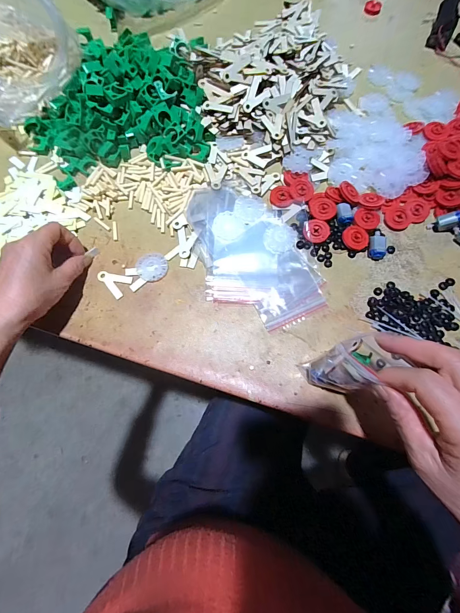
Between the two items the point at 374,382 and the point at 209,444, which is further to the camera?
the point at 209,444

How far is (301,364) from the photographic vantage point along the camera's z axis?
1.059 ft

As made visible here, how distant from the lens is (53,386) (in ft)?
3.294

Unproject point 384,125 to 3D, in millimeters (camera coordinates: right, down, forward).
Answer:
(221, -259, 405)

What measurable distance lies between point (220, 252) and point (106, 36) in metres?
0.469

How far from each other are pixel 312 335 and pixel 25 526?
1124 millimetres

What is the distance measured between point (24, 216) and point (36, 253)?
130 mm

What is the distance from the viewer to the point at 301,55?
432 millimetres

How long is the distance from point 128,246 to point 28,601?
3.784 feet

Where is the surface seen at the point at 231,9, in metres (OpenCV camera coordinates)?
(0.003, -0.538, 0.514)

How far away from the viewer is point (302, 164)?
0.387 m

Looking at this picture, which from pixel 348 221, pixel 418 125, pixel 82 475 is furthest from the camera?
pixel 82 475

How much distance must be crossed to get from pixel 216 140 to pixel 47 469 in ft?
3.598

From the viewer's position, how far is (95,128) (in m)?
0.407

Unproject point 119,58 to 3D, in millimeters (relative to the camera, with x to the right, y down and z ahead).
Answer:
(-150, -336, 385)

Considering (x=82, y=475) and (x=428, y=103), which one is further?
(x=82, y=475)

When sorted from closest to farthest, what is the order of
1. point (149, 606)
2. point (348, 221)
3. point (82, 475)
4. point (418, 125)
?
point (149, 606), point (348, 221), point (418, 125), point (82, 475)

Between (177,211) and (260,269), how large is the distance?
0.138m

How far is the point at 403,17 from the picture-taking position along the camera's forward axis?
48.2cm

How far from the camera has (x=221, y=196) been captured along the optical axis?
15.34 inches

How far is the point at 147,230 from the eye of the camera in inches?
15.06

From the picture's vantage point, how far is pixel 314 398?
12.16 inches
